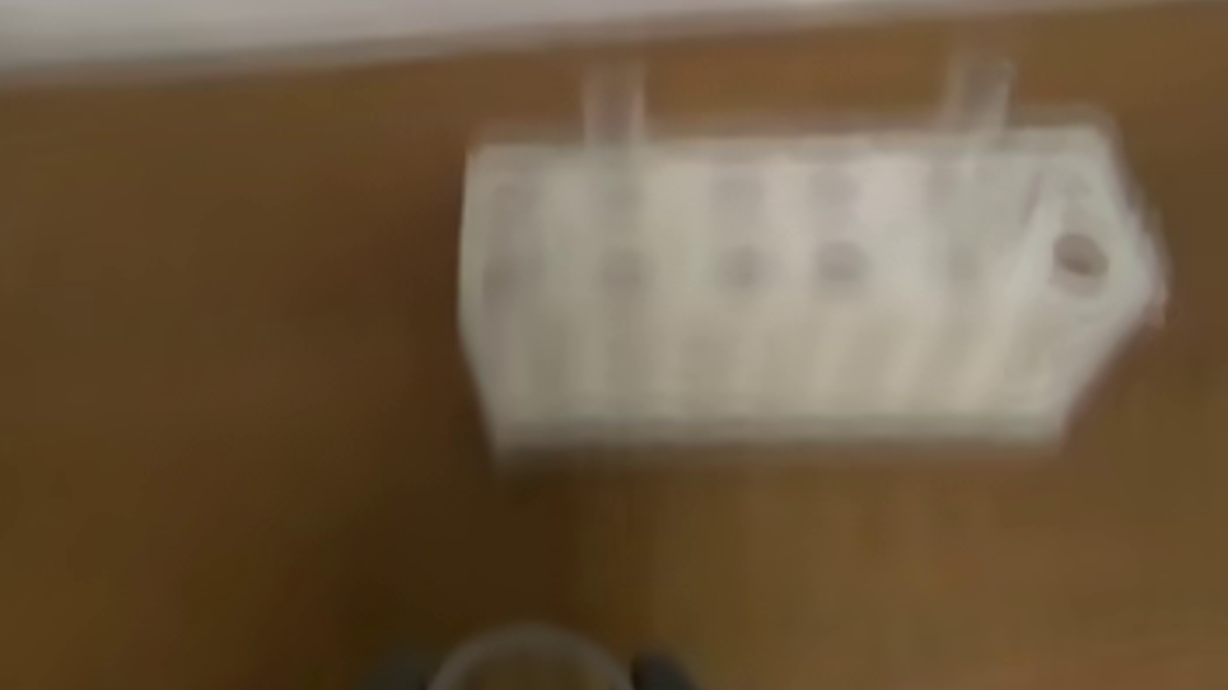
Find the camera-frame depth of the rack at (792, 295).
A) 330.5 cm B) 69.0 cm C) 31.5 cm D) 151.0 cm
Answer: C)
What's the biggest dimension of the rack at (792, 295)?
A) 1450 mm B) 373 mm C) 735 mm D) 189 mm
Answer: D)
